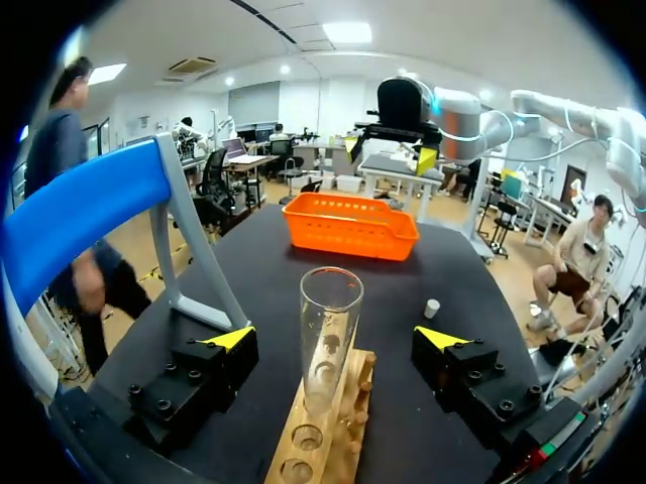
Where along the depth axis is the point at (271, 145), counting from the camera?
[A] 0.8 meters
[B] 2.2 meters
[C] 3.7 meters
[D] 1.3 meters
[C]

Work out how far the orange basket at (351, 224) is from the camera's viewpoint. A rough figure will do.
0.4 meters

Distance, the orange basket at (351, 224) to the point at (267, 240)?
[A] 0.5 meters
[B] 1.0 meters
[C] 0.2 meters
[C]

